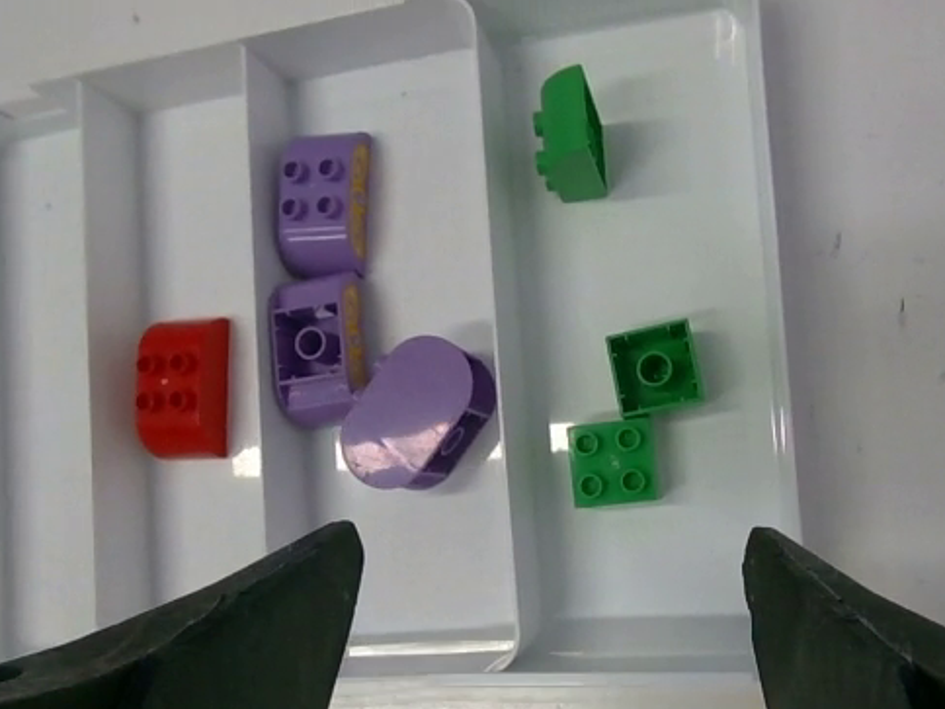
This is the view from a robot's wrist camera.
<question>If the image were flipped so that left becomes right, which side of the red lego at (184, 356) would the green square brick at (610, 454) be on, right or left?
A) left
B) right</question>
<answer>A</answer>
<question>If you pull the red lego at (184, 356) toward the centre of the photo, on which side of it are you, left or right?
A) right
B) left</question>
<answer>A</answer>
